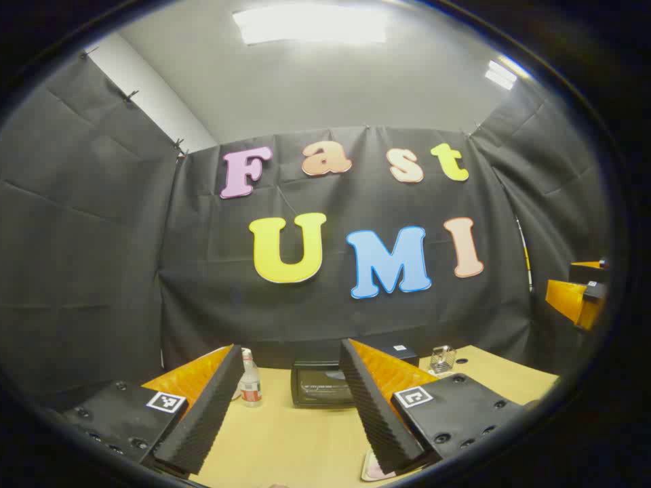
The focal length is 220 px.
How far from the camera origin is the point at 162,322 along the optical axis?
798 millimetres

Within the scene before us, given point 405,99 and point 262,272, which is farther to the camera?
point 405,99

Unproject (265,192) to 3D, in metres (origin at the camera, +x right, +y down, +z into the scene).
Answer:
(-0.309, -0.310, 1.085)

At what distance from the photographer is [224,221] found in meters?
1.021

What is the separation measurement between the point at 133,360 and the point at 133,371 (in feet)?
0.193

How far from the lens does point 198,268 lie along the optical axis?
0.910 m

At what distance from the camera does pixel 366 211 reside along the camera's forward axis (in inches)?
40.16

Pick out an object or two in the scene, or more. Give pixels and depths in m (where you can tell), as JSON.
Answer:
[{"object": "small bottle", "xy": [251, 383], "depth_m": 0.486}, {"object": "black electric oven", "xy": [321, 383], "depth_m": 0.500}, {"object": "wooden table", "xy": [284, 440]}]

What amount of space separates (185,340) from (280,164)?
120.7 centimetres

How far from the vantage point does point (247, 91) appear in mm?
1777

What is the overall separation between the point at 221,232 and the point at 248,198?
9.94 inches

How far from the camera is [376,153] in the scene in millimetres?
1139

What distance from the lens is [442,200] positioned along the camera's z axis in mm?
1044

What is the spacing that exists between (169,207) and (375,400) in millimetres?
1365

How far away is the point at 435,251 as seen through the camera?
0.951m

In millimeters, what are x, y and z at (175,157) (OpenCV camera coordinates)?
(-1000, -699, 1121)

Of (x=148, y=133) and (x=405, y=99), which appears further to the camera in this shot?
(x=405, y=99)

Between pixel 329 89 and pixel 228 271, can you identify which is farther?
pixel 329 89
